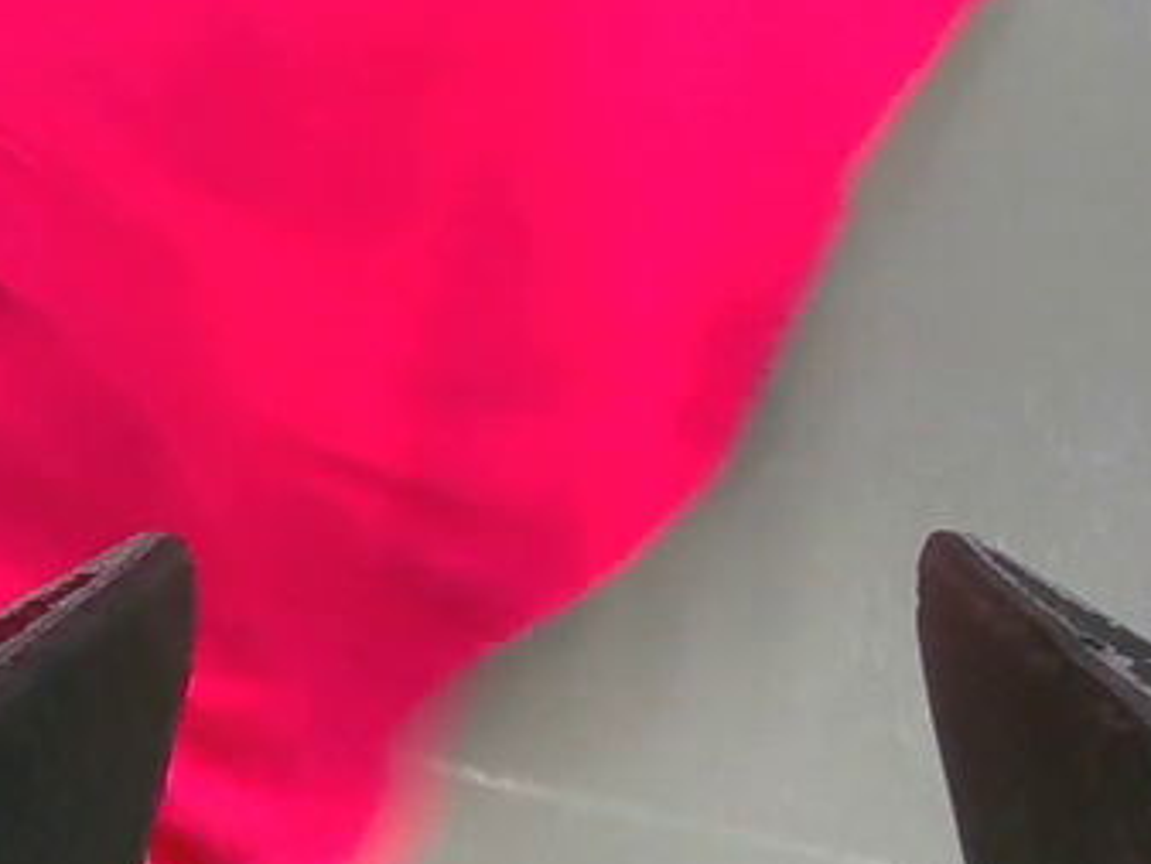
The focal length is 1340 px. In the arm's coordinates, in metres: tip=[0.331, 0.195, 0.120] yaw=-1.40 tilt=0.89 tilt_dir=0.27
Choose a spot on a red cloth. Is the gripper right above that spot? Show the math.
Red cloth: at (182, 42)
Going straight down, the gripper lands at: (626, 497)
Offset right in the picture ~ -0.084 m
Offset up in the picture ~ 0.084 m
Picture right, in the arm's axes = (cos(yaw), sin(yaw)) = (cos(-1.40), sin(-1.40)) = (0.170, -0.985)
Picture up, in the arm's axes = (-sin(yaw), cos(yaw)) = (0.985, 0.170)
Move = offset right * picture right + offset up * picture up = -0.084 * (0.170, -0.985) + 0.084 * (0.985, 0.170) = (0.068, 0.097) m
New position = tip + move = (0.331, 0.195) + (0.068, 0.097) = (0.399, 0.292) m
Distance to move = sqrt(0.068**2 + 0.097**2) = 0.118 m
Lined up (within 0.02 m)? 0.118 >= 0.02, so no
